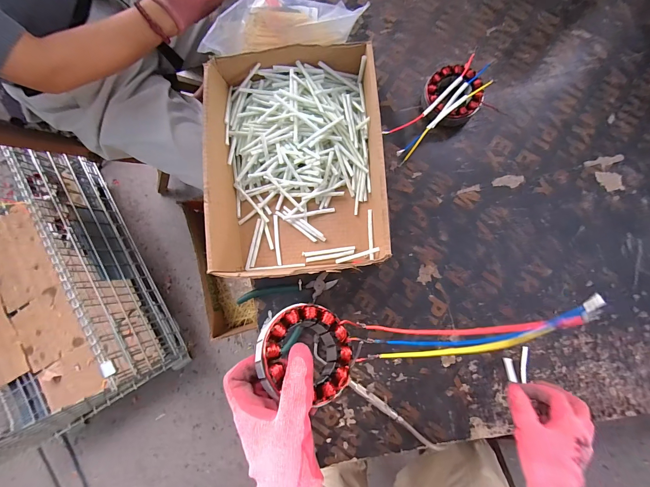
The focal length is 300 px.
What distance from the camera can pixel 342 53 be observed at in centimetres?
43.3

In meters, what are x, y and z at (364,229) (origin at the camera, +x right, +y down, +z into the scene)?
(0.063, -0.023, 0.470)

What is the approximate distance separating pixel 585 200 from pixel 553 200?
0.045 m

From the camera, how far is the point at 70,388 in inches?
37.60

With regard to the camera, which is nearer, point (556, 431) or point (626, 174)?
point (556, 431)

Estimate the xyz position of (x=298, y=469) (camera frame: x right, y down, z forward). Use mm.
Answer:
(-19, 167, 219)

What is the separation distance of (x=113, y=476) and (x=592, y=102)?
1.660 meters

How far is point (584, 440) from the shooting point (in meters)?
0.332

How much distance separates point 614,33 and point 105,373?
3.866ft

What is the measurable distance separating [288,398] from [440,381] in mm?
301

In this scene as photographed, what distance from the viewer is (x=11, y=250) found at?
1.018 meters

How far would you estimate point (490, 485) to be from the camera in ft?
1.749

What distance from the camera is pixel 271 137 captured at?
1.503 ft

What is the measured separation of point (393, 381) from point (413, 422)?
0.063m

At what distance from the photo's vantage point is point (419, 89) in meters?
0.495

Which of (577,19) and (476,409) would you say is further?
(577,19)

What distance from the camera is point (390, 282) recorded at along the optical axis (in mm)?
462

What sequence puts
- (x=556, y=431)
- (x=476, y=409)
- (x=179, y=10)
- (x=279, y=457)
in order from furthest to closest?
(x=179, y=10) → (x=476, y=409) → (x=556, y=431) → (x=279, y=457)

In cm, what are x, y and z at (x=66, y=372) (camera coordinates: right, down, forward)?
(-81.8, 41.0, 94.3)

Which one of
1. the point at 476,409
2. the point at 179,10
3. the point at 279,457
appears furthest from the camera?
the point at 179,10

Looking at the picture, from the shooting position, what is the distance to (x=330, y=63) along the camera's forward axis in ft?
1.467

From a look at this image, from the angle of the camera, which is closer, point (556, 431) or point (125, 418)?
point (556, 431)

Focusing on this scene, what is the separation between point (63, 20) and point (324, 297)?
64.9 cm
